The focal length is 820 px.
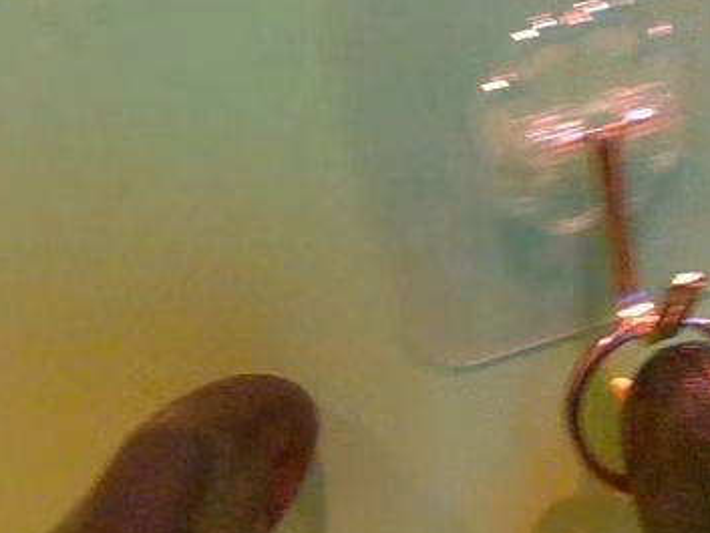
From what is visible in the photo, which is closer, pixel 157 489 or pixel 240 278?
pixel 157 489

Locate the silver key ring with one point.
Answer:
[622,405]

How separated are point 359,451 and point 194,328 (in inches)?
1.05

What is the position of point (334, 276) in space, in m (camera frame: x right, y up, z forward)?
(-0.002, -0.001, 0.098)

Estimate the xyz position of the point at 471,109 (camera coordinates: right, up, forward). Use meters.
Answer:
(0.013, 0.017, 0.092)

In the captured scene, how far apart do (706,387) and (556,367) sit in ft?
0.064

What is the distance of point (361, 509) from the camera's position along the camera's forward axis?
0.353 feet

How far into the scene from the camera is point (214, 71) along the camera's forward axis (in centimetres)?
8.9

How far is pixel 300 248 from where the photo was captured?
96mm

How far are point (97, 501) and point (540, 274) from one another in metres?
0.056

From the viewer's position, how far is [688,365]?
97 mm

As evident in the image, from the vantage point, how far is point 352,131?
3.63 inches

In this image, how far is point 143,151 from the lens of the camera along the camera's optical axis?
0.091 m

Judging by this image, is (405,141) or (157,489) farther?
(405,141)

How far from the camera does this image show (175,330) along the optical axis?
0.321ft

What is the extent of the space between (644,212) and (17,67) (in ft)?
0.235

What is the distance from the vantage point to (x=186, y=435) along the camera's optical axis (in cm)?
8.2
